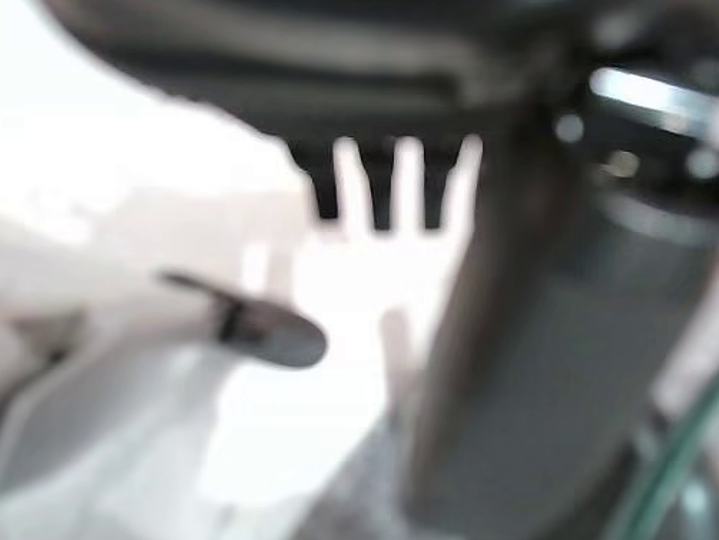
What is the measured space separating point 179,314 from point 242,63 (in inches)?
11.28

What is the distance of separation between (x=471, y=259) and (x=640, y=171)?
3.0 centimetres

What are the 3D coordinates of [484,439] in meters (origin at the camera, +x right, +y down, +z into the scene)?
(0.024, 0.032, 0.081)

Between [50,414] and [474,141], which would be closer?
[474,141]

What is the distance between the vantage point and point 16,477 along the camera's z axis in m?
0.16

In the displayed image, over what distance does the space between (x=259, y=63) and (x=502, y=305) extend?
45 mm

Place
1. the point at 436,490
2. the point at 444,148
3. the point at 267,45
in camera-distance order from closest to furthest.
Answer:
1. the point at 267,45
2. the point at 436,490
3. the point at 444,148

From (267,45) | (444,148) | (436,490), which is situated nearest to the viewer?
(267,45)

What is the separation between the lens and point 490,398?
0.244 ft

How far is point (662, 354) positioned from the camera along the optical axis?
0.190 ft

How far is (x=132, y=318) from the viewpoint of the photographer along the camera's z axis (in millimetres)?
236

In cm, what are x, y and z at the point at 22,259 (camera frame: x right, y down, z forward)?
(-15.6, -0.5, 22.3)

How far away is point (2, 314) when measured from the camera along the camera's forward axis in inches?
6.85

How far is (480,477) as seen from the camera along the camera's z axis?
0.09 meters

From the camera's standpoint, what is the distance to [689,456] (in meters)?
0.13

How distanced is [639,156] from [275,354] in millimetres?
448

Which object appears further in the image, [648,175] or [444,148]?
[444,148]

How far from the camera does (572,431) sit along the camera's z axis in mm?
70

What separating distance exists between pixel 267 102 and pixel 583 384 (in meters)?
0.06

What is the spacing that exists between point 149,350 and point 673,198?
0.25 meters

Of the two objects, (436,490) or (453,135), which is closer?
(453,135)

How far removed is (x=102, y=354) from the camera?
199 mm

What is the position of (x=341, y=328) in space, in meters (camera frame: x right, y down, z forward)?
(-0.019, 0.068, 0.510)
